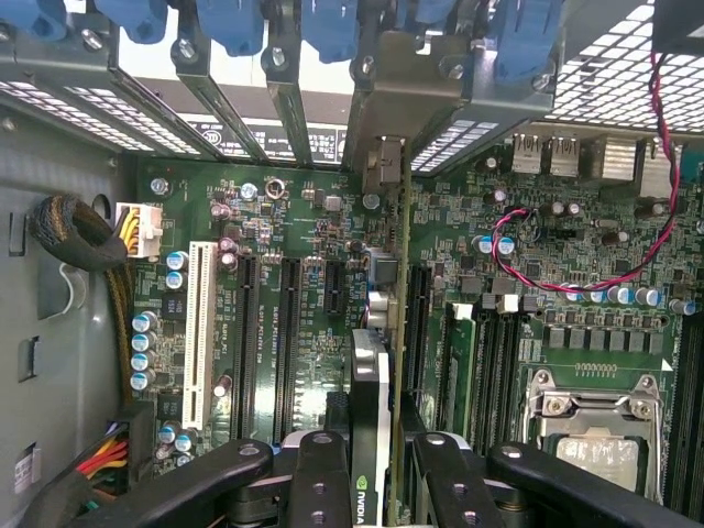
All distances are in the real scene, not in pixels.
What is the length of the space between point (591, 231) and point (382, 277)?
127mm

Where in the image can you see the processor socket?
(594, 441)

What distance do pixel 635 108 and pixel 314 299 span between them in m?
0.153

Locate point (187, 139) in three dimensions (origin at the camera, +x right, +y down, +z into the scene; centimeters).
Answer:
(-6.3, -5.0, 16.6)

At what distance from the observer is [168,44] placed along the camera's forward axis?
0.096 meters

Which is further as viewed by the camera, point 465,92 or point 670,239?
point 670,239

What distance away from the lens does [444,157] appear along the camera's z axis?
0.167m

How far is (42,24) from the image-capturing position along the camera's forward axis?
0.291 ft

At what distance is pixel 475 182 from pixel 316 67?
5.24 inches

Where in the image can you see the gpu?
(371, 408)

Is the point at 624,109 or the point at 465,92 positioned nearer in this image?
the point at 465,92

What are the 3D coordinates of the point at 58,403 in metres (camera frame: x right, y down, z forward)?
(-0.113, 0.052, 0.166)

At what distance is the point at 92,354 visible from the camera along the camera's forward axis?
18.8 centimetres

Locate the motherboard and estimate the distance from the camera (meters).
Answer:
(276, 220), 0.209 meters

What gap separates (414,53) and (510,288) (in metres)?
0.144

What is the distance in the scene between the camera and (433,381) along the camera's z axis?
216mm

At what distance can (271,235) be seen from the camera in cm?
20.9

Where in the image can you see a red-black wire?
(651,255)

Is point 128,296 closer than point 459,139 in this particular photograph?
No

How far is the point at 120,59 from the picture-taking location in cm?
9.8

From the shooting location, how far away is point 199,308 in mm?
198
